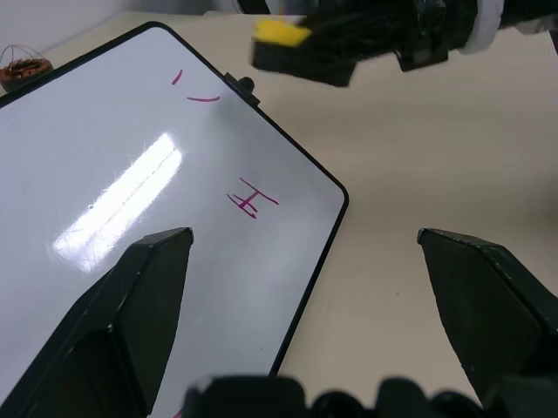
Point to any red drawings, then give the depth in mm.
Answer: (250, 196), 233 mm
